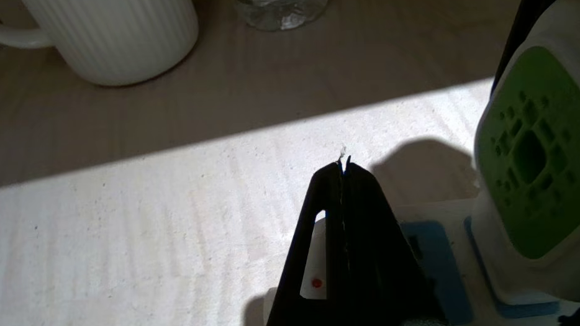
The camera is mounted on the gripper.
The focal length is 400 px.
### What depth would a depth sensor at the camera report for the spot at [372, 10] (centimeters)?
30.4

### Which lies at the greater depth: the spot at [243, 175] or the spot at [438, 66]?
spot at [438, 66]

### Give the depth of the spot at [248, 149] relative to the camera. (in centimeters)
23.2

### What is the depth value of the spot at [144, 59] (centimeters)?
27.6

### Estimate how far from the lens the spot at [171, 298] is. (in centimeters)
18.1

